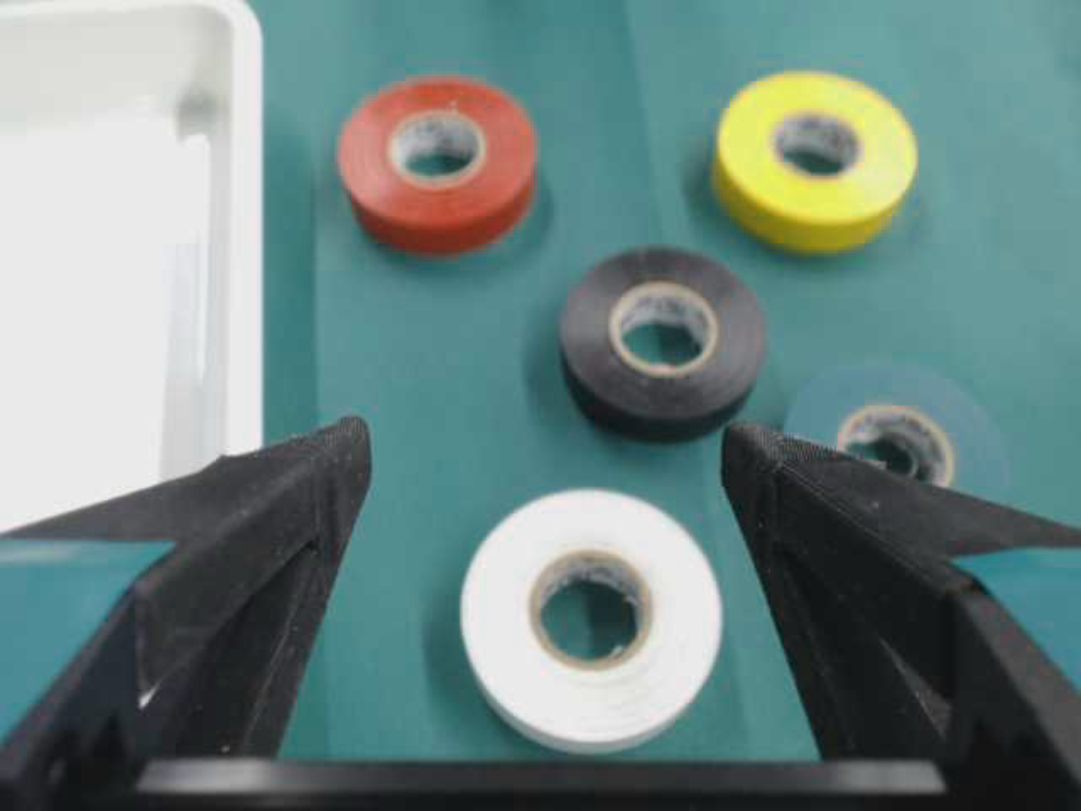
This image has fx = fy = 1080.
viewer distance to the black tape @ x=688, y=404 - 14 inches.
true width of the black tape @ x=688, y=404 - 3 inches.
estimated depth of the white roll - 12 inches.
the yellow tape @ x=816, y=152 width, estimated - 3 inches.
lens-to-yellow tape @ x=816, y=152 distance - 17 inches.
